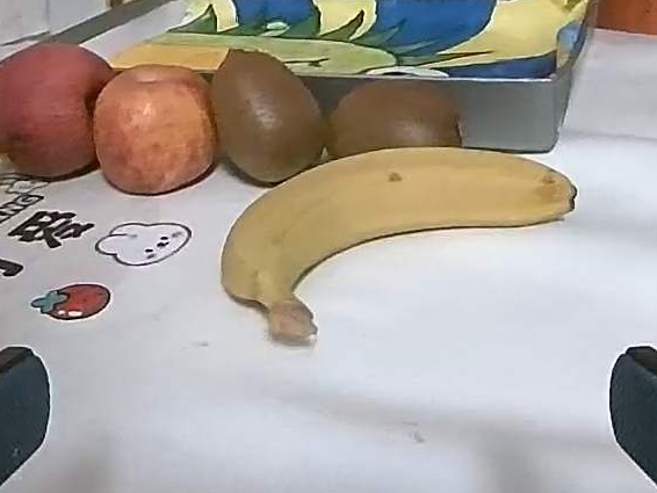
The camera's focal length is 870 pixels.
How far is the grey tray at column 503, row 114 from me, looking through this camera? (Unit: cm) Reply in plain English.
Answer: The image puts the grey tray at column 503, row 114 at a depth of 42.4 cm.
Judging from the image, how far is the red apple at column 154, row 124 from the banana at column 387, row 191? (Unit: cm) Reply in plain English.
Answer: The Euclidean distance from the red apple at column 154, row 124 to the banana at column 387, row 191 measures 12.1 cm.
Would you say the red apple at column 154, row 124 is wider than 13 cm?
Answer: No
